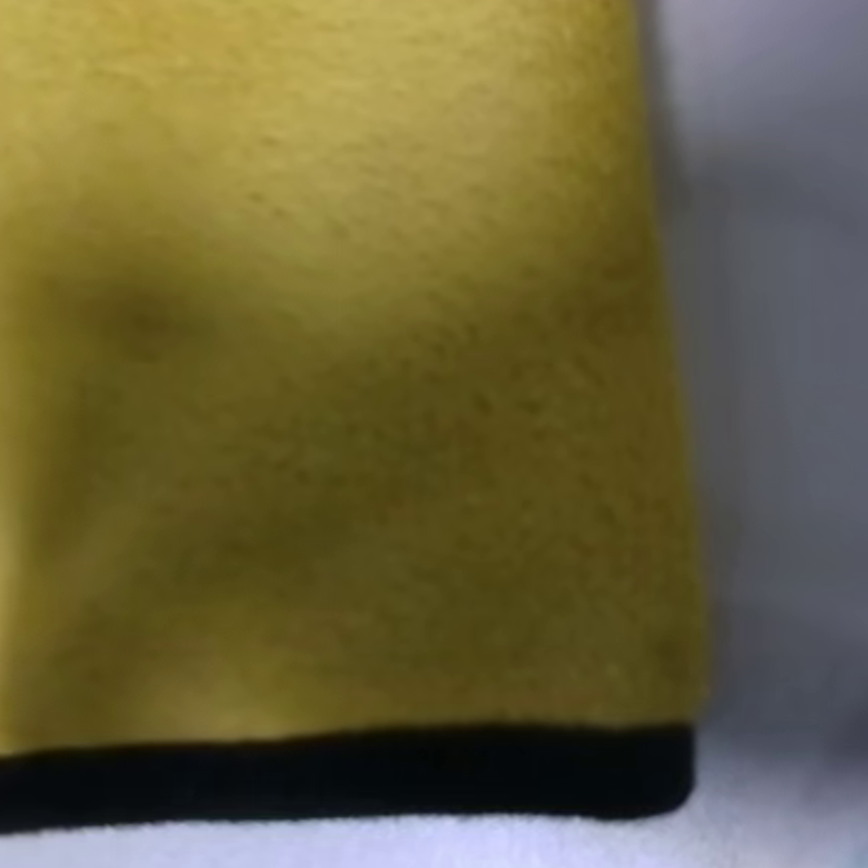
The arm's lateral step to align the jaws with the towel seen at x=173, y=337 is 22mm to the left.
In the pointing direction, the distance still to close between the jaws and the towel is 23mm.
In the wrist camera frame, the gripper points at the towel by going up.
